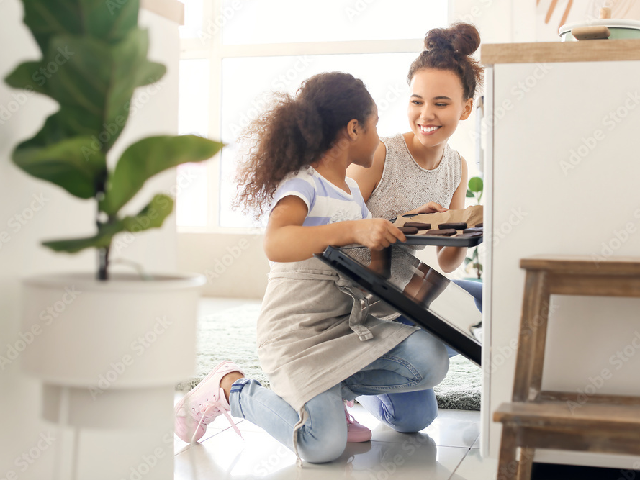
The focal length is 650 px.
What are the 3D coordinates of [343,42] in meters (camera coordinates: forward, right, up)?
(4.25, 0.15, 1.29)

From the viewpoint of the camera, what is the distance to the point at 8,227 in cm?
73

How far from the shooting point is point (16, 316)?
0.73 metres

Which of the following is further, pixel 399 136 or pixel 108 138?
pixel 399 136

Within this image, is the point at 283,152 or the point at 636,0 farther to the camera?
the point at 636,0

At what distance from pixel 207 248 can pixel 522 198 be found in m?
3.63

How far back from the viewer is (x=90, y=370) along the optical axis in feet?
1.96

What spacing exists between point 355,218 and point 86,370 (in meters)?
0.93

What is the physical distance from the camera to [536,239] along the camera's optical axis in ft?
3.15

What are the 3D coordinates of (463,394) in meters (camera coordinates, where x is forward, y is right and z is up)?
(1.78, 0.39, -0.42)

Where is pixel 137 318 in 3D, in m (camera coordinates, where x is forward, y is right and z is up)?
(0.60, -0.17, -0.07)

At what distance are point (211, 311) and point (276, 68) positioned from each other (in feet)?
5.90

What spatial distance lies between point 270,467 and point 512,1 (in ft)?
11.0

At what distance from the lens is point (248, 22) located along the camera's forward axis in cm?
444

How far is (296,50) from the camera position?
433cm

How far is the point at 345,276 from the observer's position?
1218mm

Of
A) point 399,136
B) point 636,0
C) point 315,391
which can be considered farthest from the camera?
point 636,0

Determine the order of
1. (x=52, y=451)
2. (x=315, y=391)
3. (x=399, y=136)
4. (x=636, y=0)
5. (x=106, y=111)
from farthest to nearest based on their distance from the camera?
1. (x=636, y=0)
2. (x=399, y=136)
3. (x=315, y=391)
4. (x=52, y=451)
5. (x=106, y=111)

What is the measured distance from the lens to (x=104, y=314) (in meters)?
0.60

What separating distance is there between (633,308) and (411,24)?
3535 millimetres

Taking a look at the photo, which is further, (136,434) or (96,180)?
(136,434)

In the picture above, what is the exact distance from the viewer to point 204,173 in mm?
4522

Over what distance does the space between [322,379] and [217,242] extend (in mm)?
3246
